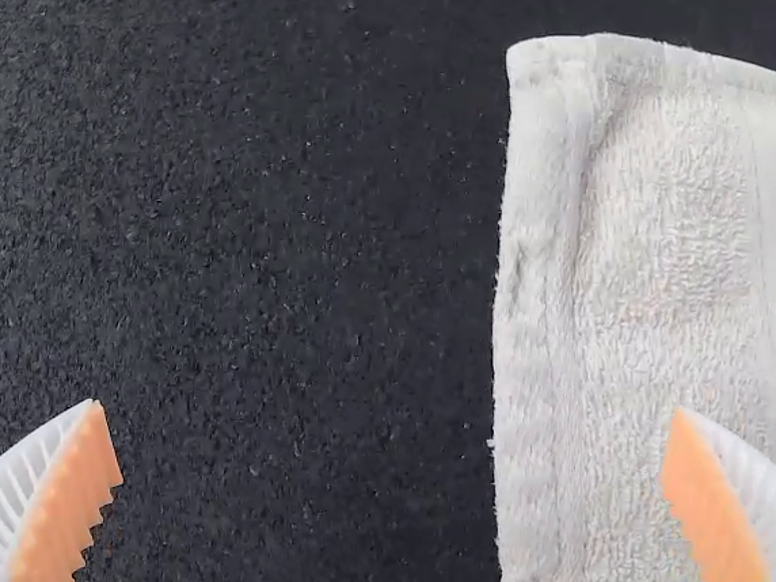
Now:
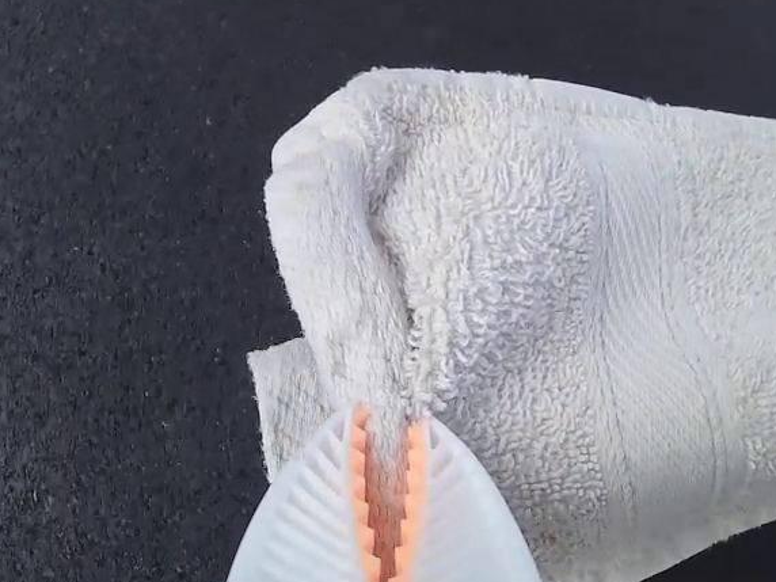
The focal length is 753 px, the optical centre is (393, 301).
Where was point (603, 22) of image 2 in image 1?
out of view
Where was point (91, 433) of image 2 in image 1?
out of view
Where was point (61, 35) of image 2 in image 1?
[266, 421]
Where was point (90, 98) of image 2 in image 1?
[310, 534]
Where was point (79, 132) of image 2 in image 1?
[295, 576]
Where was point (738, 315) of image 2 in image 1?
out of view
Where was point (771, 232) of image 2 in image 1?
out of view
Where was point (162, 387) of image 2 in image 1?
out of view
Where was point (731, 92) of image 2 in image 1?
out of view
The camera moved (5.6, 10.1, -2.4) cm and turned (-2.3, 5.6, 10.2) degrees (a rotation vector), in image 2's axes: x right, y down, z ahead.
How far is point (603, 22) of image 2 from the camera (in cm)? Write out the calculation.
In image 1: out of view, so can't triangulate
Estimated depth ≈ 19.2 cm
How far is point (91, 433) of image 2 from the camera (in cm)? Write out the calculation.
In image 1: out of view, so can't triangulate
Estimated depth ≈ 15.9 cm
